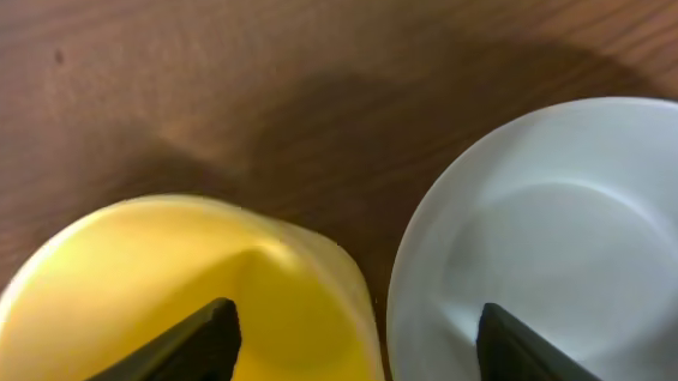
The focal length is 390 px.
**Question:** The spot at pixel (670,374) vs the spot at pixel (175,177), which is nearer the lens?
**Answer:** the spot at pixel (670,374)

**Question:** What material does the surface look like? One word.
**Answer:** Wood

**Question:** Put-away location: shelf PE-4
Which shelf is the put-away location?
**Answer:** The put-away location is shelf PE-4.

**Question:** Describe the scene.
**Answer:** A yellow round container and a whitish one sit side by side on a brown wooden surface, seen close up. Two dark gripper fingertips reach in from the bottom edge, and shadows fall across the wood behind the containers.

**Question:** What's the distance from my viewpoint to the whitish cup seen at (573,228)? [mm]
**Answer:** around 139 mm

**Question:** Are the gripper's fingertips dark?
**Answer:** Yes, they look black.

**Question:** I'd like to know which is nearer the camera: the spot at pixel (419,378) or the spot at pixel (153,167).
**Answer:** the spot at pixel (419,378)

